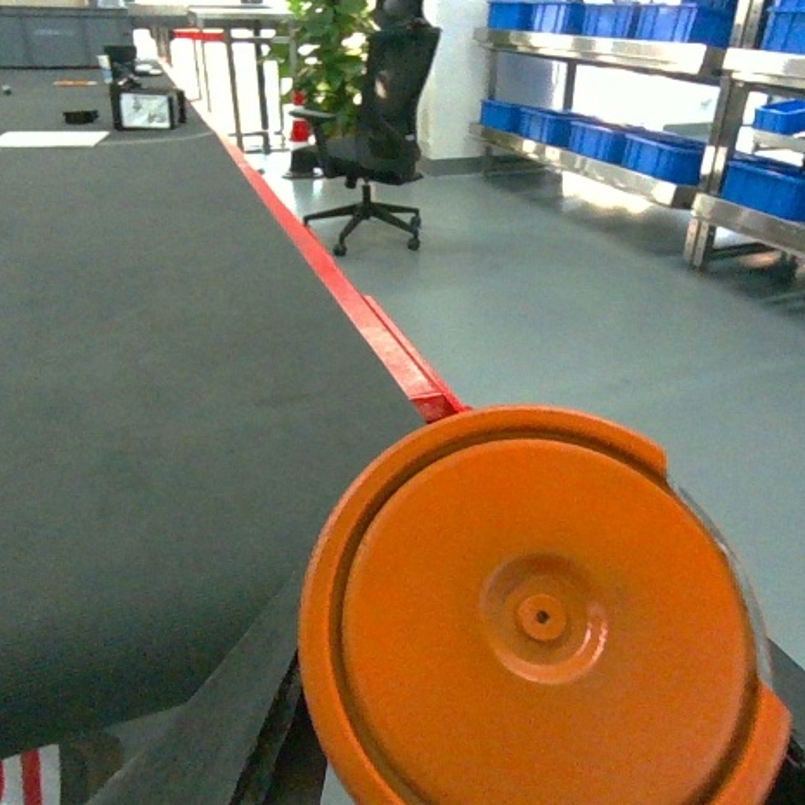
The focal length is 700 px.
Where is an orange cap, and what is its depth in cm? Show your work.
Location: (528, 631)
Edges: (303, 605), (745, 605)
Size in pixels = 745 - 303 = 442 px
Physical size ≈ 4.2 cm
Distance from the camera = focal length × physical size / size in pixels = 700 × 4.2 / 442 = 6.7 cm
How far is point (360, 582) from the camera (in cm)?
6.7
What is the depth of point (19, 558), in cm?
40.3
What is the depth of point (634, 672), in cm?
6.4
